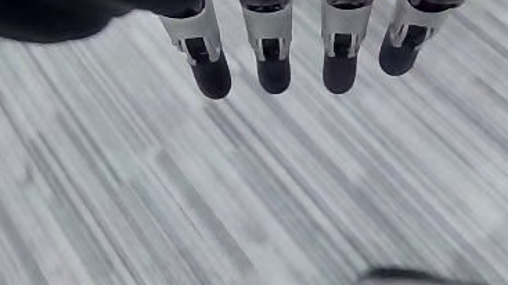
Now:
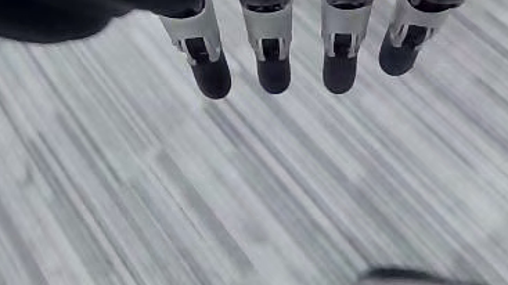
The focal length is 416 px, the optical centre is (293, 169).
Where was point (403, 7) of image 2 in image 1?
on the gripper
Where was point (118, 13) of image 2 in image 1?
on the gripper
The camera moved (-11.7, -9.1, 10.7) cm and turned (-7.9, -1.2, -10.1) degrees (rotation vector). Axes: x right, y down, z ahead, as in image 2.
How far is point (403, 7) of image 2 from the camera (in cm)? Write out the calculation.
In image 1: it moves with the camera, so can't triangulate
Estimated depth ≈ 12.2 cm
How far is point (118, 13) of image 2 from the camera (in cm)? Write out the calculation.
In image 1: it moves with the camera, so can't triangulate
Estimated depth ≈ 7.8 cm
